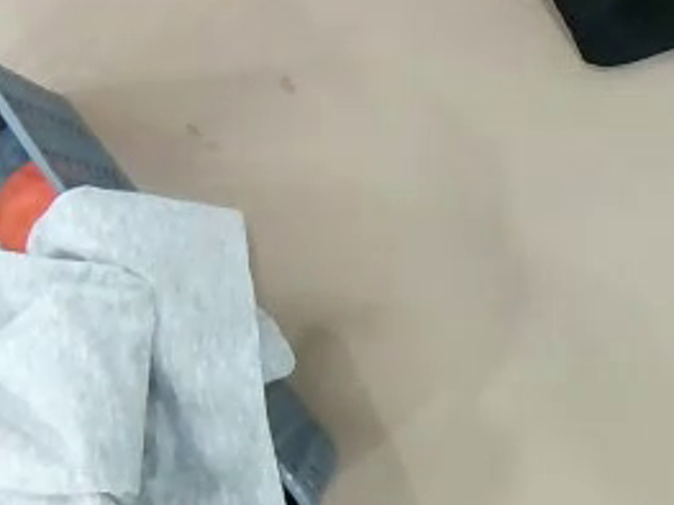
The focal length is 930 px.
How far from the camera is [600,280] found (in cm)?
48.2

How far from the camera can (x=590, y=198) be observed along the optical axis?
483 mm

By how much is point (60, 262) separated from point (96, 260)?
16mm

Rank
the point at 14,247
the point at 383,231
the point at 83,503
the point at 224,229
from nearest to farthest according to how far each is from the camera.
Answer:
the point at 83,503
the point at 224,229
the point at 14,247
the point at 383,231

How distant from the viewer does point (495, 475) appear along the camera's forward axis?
49.3 cm

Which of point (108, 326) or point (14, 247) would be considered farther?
point (14, 247)

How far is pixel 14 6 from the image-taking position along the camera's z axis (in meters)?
0.542

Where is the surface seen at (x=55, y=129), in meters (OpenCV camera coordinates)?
(-0.145, -0.062, 0.457)

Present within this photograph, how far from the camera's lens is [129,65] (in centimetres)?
52.8

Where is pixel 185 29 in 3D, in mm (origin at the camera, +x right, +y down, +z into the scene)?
(-89, -128, 522)

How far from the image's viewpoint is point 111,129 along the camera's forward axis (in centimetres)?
53.0

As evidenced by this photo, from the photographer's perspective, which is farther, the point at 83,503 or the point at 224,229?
the point at 224,229

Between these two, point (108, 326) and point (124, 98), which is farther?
point (124, 98)

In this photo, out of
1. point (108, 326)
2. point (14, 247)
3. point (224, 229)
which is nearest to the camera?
point (108, 326)

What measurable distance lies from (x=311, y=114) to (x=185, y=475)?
0.707 ft

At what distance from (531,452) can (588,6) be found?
24.0 cm

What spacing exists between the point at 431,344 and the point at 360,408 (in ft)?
0.176

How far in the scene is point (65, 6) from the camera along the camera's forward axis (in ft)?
1.757

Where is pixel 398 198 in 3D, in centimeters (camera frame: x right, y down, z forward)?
(3.3, -2.9, 50.1)

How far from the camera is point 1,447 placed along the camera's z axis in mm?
342

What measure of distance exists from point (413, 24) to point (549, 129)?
9.5cm

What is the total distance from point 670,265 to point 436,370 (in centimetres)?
13.9

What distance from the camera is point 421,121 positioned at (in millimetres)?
498
